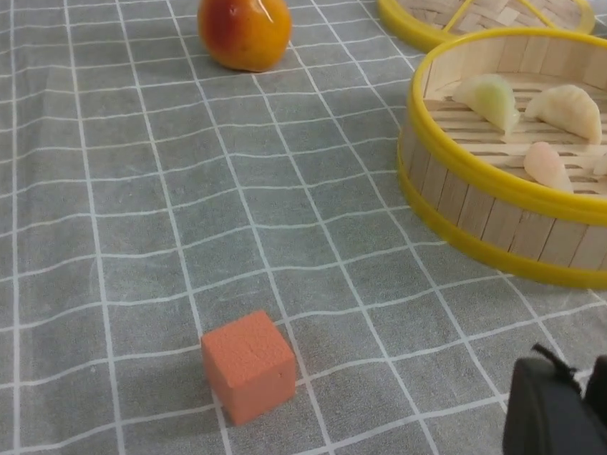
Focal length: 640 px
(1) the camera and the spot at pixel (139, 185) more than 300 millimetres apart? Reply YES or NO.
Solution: YES.
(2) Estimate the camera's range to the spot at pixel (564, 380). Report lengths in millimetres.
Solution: 103 millimetres from the camera.
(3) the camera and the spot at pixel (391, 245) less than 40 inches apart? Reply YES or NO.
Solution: YES.
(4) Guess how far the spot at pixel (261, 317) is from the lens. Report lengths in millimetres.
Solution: 327 millimetres, roughly.
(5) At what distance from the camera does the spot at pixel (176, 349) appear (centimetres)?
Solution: 36 centimetres from the camera.
